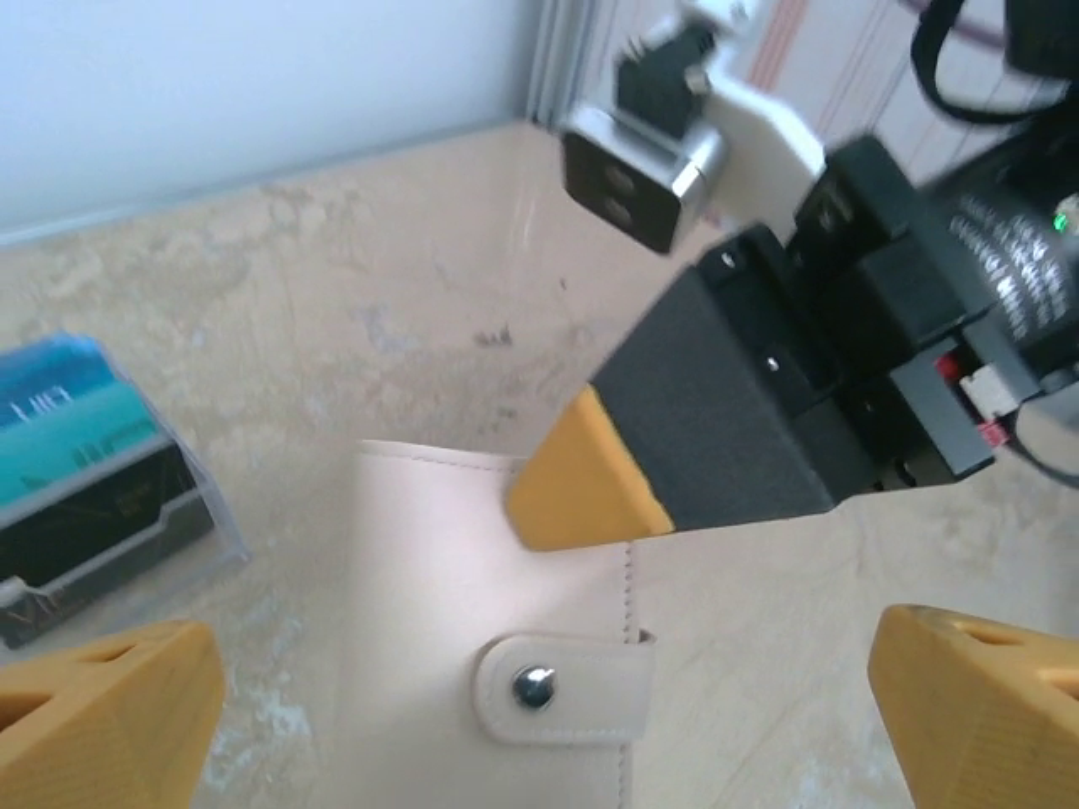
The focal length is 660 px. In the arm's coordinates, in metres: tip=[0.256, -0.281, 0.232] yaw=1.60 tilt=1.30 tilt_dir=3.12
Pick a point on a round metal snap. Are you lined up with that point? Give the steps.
Round metal snap: at (533, 683)
Going straight down, the gripper lands at: (477, 793)
Error right in the picture ≈ 0.008 m
Error up in the picture ≈ 0.017 m
Picture right, in the arm's axes = (cos(yaw), sin(yaw)) = (cos(1.60), sin(1.60)) = (-0.029, 1.000)
Picture up, in the arm's axes = (-sin(yaw), cos(yaw)) = (-1.000, -0.029)
Move = error right * picture right + error up * picture up = 0.008 * (-0.029, 1.000) + 0.017 * (-1.000, -0.029) = (-0.017, 0.008) m
New position = tip + move = (0.256, -0.281) + (-0.017, 0.008) = (0.239, -0.273) m
Distance to move = sqrt((-0.017)^2 + 0.008^2) = 0.019 m
Lined up (within 0.02 m)? 0.019 < 0.02, so yes
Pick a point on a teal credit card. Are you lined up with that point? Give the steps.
Teal credit card: at (98, 425)
Going straight down, the gripper lands at: (477, 793)
Error right in the picture ≈ -0.176 m
Error up in the picture ≈ 0.166 m
Picture right, in the arm's axes = (cos(yaw), sin(yaw)) = (cos(1.60), sin(1.60)) = (-0.029, 1.000)
Picture up, in the arm's axes = (-sin(yaw), cos(yaw)) = (-1.000, -0.029)
Move = error right * picture right + error up * picture up = -0.176 * (-0.029, 1.000) + 0.166 * (-1.000, -0.029) = (-0.161, -0.181) m
New position = tip + move = (0.256, -0.281) + (-0.161, -0.181) = (0.095, -0.462) m
Distance to move = sqrt((-0.161)^2 + (-0.181)^2) = 0.242 m
Lined up (within 0.02 m)? 0.242 >= 0.02, so no
